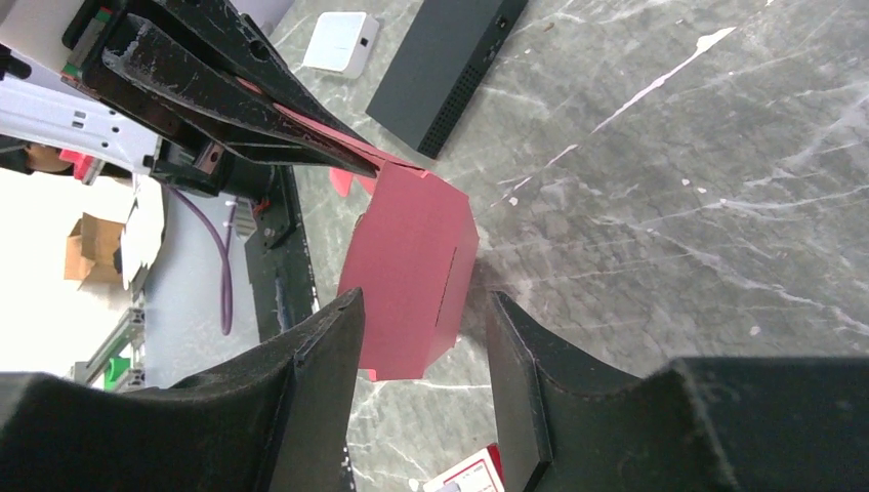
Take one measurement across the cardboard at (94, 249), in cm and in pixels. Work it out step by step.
Physical span ~ 35.4 cm
Opposite edges: (92, 281), (97, 218)
Span in pixels = sqrt((97 - 92)**2 + (281 - 218)**2) = 63 px
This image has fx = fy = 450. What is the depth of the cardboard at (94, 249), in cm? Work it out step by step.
Depth = focal length * physical span / span in pixels = 450 * 35.4 / 63 = 252.9 cm
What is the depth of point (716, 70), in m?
0.272
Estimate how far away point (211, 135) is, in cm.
22.3
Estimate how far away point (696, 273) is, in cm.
26.0
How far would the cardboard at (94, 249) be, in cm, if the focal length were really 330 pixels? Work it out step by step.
Depth = focal length * physical span / span in pixels = 330 * 35.4 / 63 = 185.4 cm
